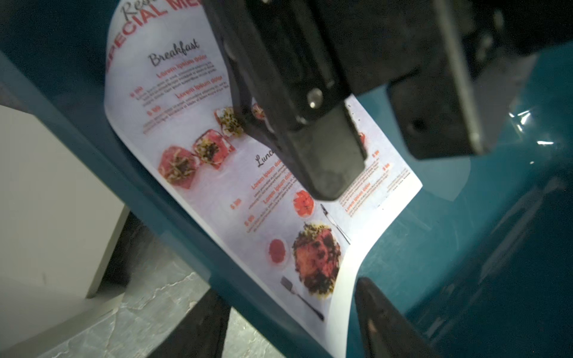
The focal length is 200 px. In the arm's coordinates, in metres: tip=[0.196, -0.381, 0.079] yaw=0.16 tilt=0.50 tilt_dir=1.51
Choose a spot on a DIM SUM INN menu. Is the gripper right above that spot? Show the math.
DIM SUM INN menu: pixel (299, 241)
Spot straight below the gripper: (284, 267)
Error right in the image ≈ 0.011 m
Error up in the image ≈ 0.012 m
Image right, in the arm's axes = (cos(yaw), sin(yaw)) = (cos(0.16), sin(0.16)) = (0.987, 0.159)
Image up, in the arm's axes = (-sin(yaw), cos(yaw)) = (-0.159, 0.987)
Move = error right · image right + error up · image up = 0.011 · (0.987, 0.159) + 0.012 · (-0.159, 0.987) = (0.009, 0.014) m
Target = tip + move = (0.196, -0.381) + (0.009, 0.014) = (0.205, -0.367) m
Length of the move = √(0.009² + 0.014²) = 0.017 m
Lined up (within 0.02 m)? 0.017 < 0.02, so yes
